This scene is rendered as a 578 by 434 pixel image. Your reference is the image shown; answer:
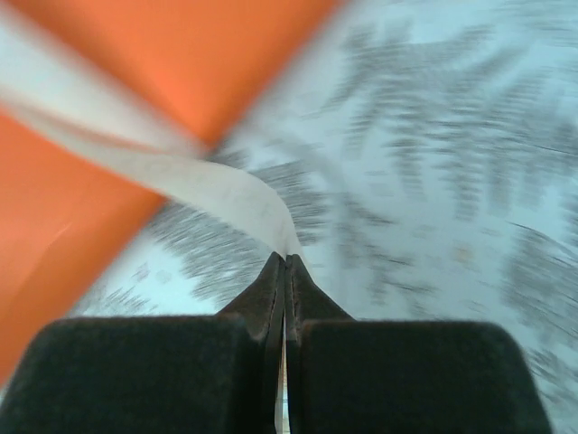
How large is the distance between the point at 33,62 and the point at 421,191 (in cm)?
19.1

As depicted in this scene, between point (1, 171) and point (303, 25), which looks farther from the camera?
point (303, 25)

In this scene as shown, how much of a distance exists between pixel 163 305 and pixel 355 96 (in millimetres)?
153

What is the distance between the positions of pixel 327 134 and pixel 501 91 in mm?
99

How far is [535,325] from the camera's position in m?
0.20

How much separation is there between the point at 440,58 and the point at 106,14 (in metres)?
0.17

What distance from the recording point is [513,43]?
191 mm

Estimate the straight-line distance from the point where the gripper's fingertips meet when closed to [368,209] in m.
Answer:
0.07

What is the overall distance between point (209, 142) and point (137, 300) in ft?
0.31

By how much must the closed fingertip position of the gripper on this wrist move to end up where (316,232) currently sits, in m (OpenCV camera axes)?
(0.016, -0.010, 0.044)

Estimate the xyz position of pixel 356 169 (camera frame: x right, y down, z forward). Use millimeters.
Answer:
(35, -25, 192)

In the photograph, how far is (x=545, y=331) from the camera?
20.6cm

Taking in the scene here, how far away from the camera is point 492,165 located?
196mm

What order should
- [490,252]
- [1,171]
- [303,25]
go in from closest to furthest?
[1,171]
[303,25]
[490,252]

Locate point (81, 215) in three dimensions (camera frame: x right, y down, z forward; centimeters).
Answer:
(-9.8, 0.0, 16.5)

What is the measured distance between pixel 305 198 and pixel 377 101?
0.07m

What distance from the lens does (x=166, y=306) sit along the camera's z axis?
0.19 meters

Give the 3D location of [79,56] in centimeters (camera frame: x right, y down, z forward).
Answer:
(-9.2, -6.9, 15.3)

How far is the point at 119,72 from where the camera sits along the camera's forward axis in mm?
158

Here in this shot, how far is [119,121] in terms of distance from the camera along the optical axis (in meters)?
0.16

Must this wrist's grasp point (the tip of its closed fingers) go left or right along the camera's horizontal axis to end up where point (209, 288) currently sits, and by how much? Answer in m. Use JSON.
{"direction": "left", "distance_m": 0.043}

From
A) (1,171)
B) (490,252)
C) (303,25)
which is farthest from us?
(490,252)

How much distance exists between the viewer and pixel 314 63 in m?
0.19

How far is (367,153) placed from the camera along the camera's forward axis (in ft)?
0.63

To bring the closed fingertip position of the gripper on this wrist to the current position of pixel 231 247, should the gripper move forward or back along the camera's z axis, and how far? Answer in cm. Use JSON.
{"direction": "forward", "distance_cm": 4.2}

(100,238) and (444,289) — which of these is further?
(444,289)

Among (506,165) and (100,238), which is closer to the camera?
(100,238)
